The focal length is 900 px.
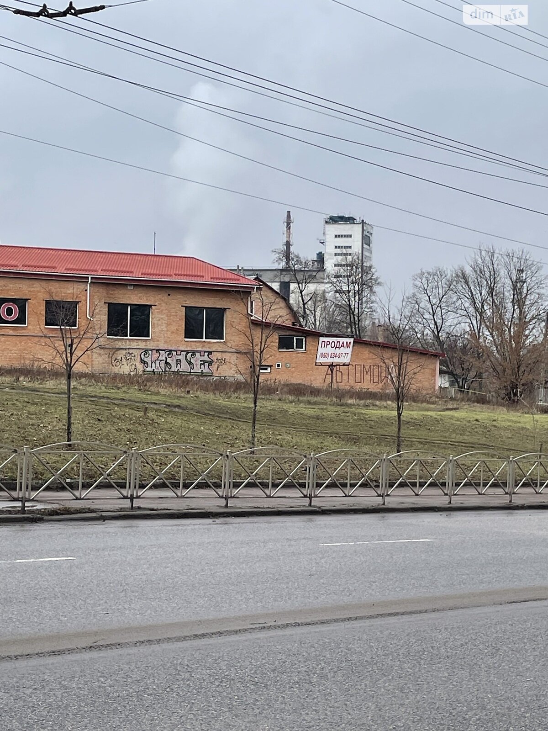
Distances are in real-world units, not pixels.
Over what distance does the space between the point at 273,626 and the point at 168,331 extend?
38.4m

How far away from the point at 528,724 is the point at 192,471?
16178 mm

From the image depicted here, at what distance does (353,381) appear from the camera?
1917 inches

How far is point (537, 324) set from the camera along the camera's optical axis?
68875 mm

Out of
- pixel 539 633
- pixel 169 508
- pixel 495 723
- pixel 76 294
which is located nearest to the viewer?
pixel 495 723

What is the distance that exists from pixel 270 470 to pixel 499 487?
848 cm

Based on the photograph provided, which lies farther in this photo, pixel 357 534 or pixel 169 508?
pixel 169 508

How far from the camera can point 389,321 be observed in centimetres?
3784

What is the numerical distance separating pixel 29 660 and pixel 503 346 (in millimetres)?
61350

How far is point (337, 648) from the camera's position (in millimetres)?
6781

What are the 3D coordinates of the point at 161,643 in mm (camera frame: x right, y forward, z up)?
(-850, 6770, -2095)

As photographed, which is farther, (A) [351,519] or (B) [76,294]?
(B) [76,294]

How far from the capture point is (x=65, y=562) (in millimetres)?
10500

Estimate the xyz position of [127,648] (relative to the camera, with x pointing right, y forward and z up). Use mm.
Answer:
(-1079, 6605, -2081)

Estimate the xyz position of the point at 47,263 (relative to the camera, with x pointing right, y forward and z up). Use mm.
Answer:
(-11486, 45500, 5158)

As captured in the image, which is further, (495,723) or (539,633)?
(539,633)

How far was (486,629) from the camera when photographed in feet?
24.6

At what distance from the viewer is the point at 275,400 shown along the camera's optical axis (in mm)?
38156

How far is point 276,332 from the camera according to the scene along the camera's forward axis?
47594 millimetres

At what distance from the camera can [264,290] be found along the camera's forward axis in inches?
2478

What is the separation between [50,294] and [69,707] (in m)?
39.3

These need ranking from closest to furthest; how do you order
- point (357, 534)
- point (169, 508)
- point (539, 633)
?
point (539, 633) < point (357, 534) < point (169, 508)

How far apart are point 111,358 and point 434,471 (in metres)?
24.8
